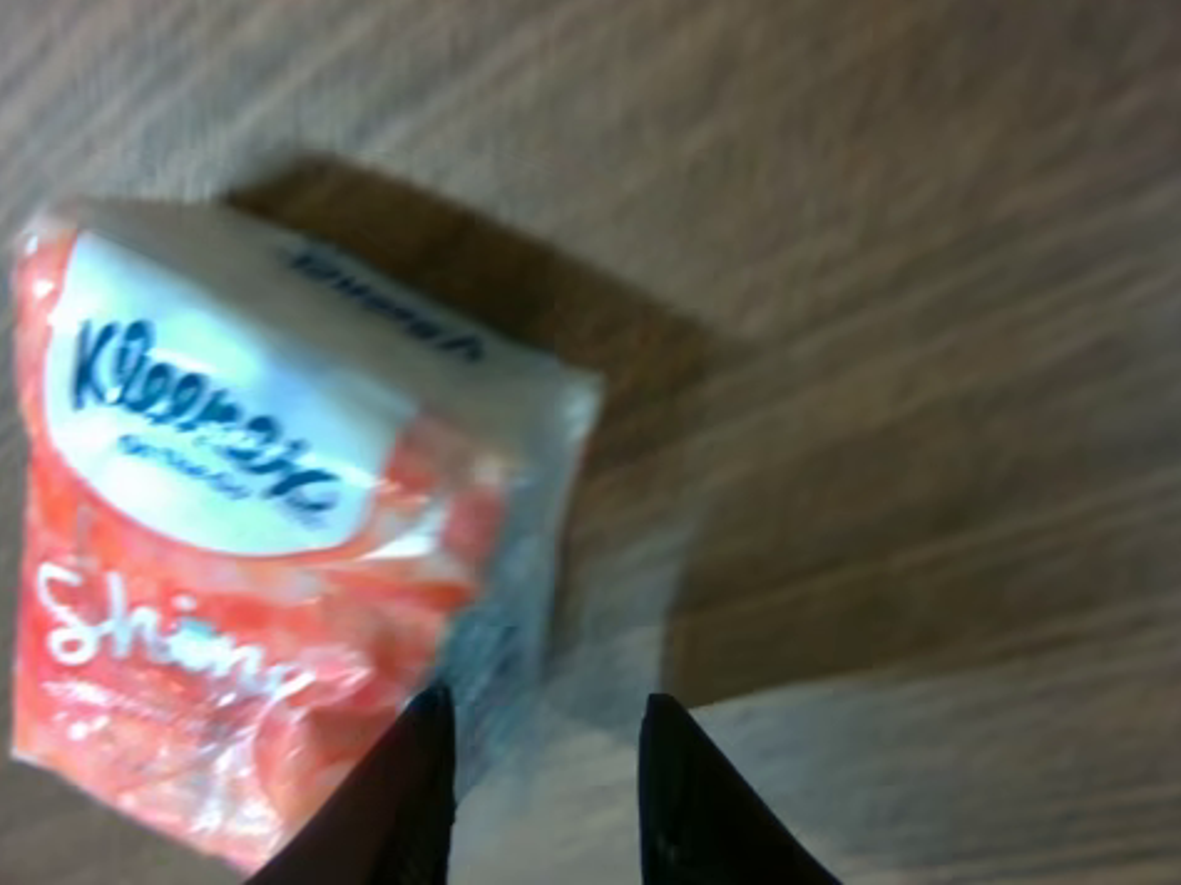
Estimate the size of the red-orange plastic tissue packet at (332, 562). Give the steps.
True size ≈ 6.2 cm
Endpoints: (27, 488), (544, 615)
Apparent size = √((544 − 27)² + (615 − 488)²) = 532 px
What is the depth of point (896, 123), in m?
0.072
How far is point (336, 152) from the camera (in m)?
0.088
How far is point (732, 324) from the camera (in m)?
0.082
